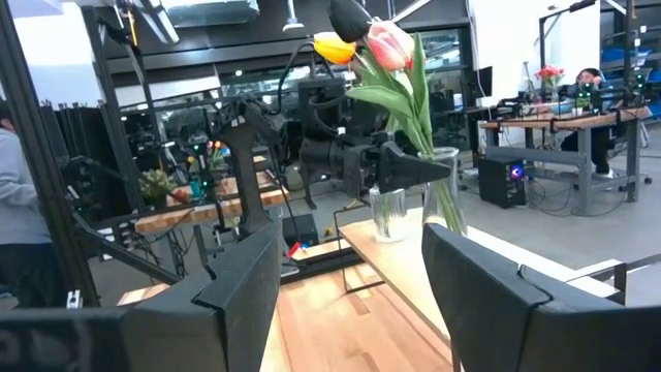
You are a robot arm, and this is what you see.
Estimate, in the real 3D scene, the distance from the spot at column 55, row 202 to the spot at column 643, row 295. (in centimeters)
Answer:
249.8 centimeters
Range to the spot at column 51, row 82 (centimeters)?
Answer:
322.4 centimeters
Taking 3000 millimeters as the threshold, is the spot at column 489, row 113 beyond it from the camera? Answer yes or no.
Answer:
yes
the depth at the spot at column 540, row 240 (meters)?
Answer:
2.491 meters
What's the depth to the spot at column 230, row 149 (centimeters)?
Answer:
69.2 centimeters
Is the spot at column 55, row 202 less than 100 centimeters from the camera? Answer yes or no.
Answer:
yes
